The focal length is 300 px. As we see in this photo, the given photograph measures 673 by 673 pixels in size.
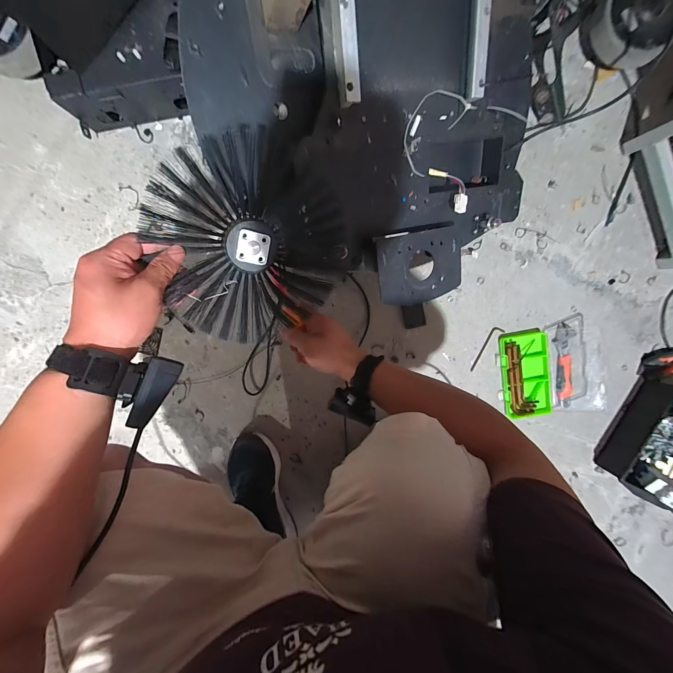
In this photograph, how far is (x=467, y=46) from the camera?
414 mm

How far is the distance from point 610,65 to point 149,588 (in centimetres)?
106.1

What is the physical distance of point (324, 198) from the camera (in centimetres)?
42.7

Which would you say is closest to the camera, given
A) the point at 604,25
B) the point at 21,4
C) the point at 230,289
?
the point at 230,289

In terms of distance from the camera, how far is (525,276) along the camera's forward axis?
2.097ft

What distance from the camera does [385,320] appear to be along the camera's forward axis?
643 millimetres

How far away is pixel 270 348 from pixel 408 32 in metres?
0.543

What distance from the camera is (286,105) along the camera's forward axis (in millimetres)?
397

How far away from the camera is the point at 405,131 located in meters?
0.431

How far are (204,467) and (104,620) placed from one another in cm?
39.8

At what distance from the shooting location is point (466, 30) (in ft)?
1.335

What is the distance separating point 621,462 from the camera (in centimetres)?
66.2

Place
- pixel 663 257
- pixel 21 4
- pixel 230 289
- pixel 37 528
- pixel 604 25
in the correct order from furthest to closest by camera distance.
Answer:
pixel 663 257, pixel 604 25, pixel 21 4, pixel 230 289, pixel 37 528

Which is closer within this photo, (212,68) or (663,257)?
(212,68)

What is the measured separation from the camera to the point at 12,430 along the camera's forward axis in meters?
0.225

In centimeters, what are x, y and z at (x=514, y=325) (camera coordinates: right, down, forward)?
(39.4, -2.4, 65.7)

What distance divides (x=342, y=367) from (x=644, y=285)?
71.7 centimetres

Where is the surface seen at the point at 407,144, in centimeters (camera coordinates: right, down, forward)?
(10.4, -28.3, 43.7)

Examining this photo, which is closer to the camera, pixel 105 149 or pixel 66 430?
pixel 66 430

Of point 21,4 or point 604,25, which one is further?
point 604,25

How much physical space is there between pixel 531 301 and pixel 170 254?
2.280 feet

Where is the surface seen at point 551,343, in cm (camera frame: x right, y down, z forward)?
(48.2, 1.6, 66.4)

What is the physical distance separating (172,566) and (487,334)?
660 millimetres
